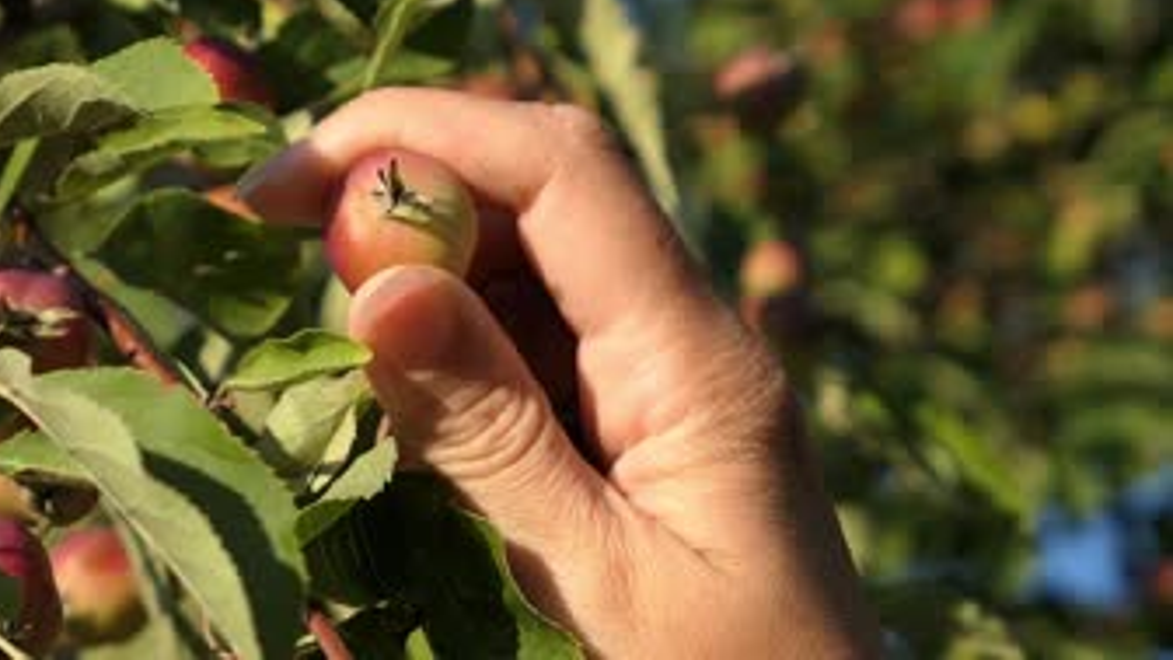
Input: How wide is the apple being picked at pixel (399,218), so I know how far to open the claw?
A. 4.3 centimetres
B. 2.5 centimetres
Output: B
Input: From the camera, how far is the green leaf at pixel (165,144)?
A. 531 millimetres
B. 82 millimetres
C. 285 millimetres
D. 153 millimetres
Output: A
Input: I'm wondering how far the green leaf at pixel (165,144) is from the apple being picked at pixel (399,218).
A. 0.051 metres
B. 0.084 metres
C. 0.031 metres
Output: A
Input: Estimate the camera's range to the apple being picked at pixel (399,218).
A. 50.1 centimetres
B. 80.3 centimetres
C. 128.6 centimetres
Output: A
